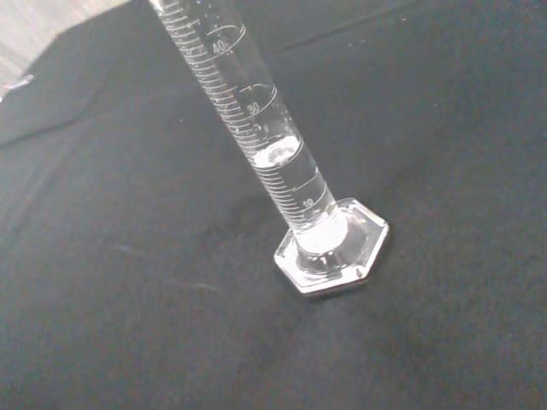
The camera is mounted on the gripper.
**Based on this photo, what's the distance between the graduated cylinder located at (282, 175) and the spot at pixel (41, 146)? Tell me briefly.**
Roughly 0.418 metres.

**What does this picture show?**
A clear graduated cylinder with some clear liquid in it stands on a dark cloth-like surface.

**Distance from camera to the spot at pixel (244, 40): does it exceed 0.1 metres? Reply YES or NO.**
YES

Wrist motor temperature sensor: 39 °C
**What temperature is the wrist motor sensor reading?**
39 °C

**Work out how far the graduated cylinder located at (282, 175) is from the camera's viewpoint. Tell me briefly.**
About 0.233 metres.

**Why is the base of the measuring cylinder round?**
The base isn't round; it is hexagonal.

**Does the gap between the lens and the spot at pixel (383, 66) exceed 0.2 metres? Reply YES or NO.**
YES

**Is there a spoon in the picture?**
No, there isn't.

